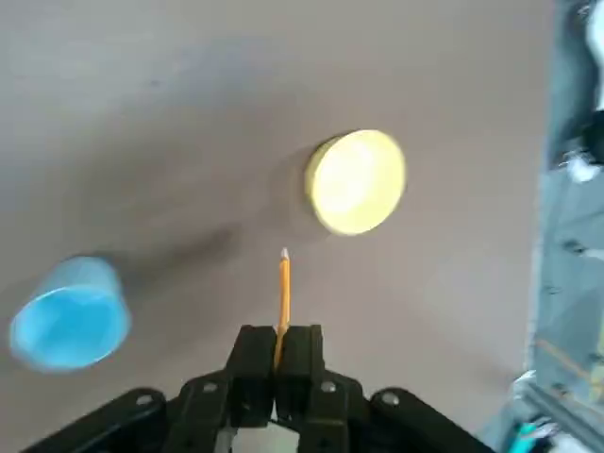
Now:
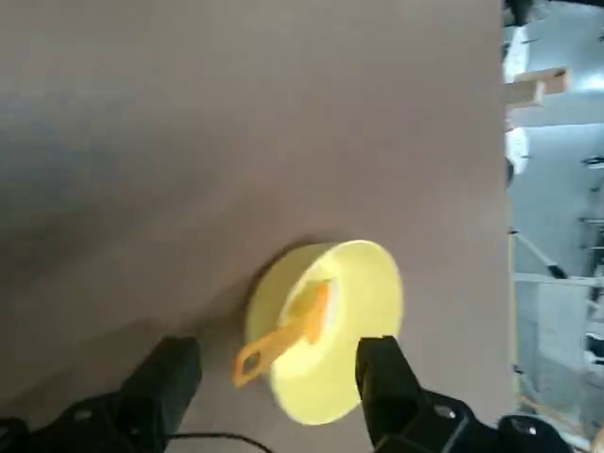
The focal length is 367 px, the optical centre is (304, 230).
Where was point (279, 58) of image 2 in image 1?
[346, 21]
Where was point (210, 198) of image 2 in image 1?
[297, 98]
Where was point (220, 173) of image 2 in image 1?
[304, 85]
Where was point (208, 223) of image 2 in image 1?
[294, 111]
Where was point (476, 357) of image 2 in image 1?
[489, 267]
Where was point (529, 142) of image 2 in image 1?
out of view
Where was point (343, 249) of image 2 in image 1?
[368, 138]
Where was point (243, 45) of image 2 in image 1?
[325, 14]
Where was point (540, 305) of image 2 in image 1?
out of view
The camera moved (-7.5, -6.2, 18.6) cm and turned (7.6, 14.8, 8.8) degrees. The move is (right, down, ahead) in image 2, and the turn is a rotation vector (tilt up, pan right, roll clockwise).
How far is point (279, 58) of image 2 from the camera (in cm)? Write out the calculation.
Match in image 1: (346, 21)
Lens distortion: small
Corrected for the turn = (346, 21) rotated by (-7.6, -14.8, -8.8) degrees = (224, 82)
Disparity in x = 224 − 279 = -55 px
Pixels from centre = 224 − 304 = -80 px
Depth = (focal length × move right − pixels from centre × move ahead) / disparity = (367 × (-7.5) − (-80) × 18.6) / (-55) = (-2752.5 − (-1488)) / (-55) = -1264.5 / (-55) = 23.0 cm
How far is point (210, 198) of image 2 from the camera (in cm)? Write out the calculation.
Match in image 1: (297, 98)
Lens distortion: small
Corrected for the turn = (297, 98) rotated by (-7.6, -14.8, -8.8) degrees = (185, 156)
Disparity in y = 156 − 198 = -42 px
Pixels from centre = 156 − 230 = -74 px
Depth = (focal length × move down − pixels from centre × move ahead) / disparity = (367 × (-6.2) − (-74) × 18.6) / (-42) = (-2275.4 − (-1376.4)) / (-42) = -899 / (-42) = 21.4 cm
